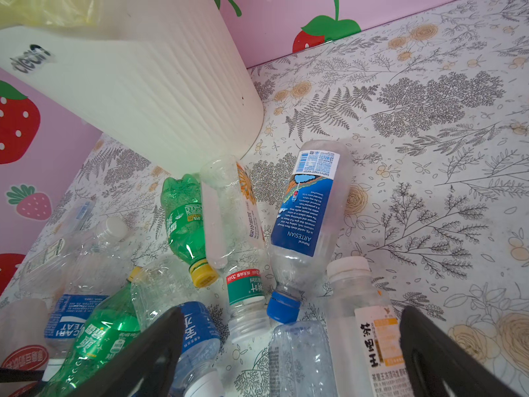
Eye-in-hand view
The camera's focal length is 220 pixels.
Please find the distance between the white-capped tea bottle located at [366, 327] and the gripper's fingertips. approx 10.1 centimetres
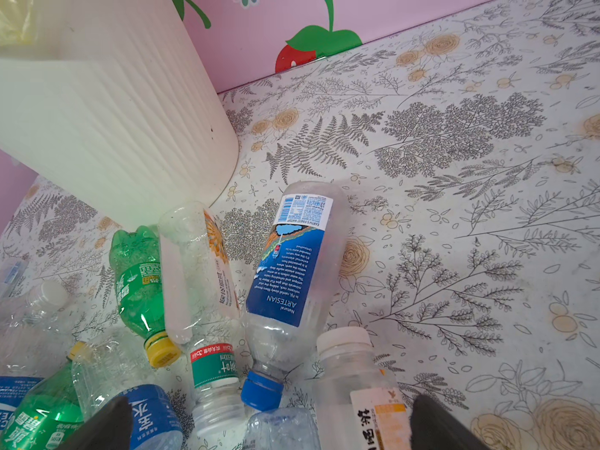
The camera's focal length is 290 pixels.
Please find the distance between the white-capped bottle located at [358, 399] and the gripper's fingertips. approx 10.3 centimetres
